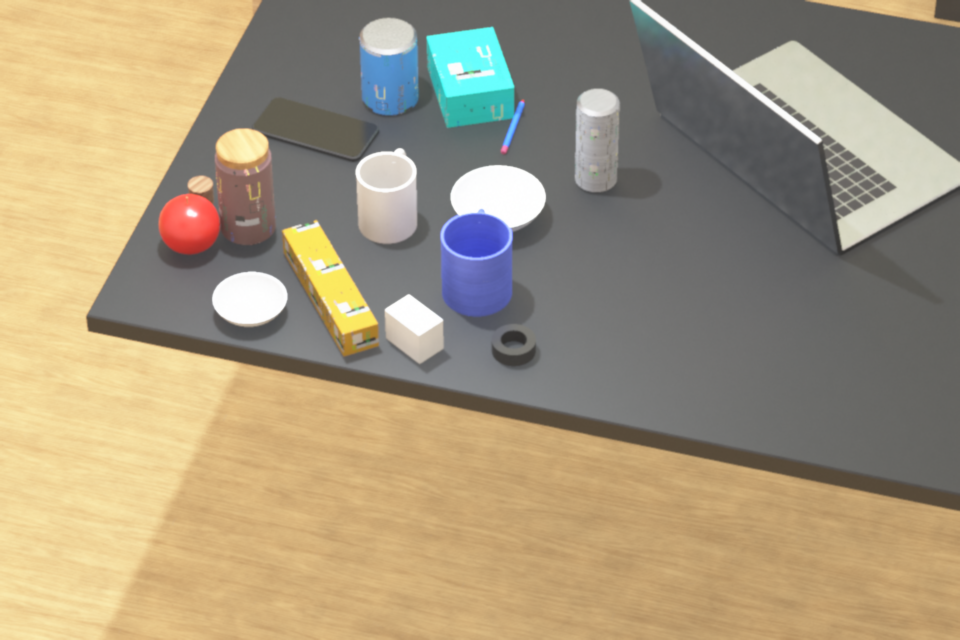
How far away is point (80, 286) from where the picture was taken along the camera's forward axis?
15.857ft

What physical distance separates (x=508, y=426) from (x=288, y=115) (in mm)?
800

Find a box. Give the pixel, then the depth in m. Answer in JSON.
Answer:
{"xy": [330, 288], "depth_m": 3.714}

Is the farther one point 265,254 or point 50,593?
point 50,593

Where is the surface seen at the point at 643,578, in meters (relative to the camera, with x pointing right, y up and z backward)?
(0.234, -0.370, -4.387)

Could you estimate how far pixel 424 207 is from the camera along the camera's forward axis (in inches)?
152.67

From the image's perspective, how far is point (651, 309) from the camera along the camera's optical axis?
12.274ft

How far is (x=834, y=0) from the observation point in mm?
5353

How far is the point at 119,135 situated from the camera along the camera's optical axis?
5098 millimetres

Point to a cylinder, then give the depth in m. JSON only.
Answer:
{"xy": [201, 188], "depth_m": 3.862}

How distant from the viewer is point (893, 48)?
4.105 meters

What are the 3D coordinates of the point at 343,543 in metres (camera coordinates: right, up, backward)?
(-0.198, -0.324, -4.438)

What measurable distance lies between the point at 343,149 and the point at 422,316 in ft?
1.222

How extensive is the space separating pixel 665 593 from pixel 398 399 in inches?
21.68

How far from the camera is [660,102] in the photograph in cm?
397.1

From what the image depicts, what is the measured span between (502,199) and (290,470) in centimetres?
82.1

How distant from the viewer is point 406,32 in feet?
12.985

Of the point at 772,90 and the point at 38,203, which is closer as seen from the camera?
the point at 772,90

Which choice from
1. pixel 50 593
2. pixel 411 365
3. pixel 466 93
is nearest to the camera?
pixel 411 365
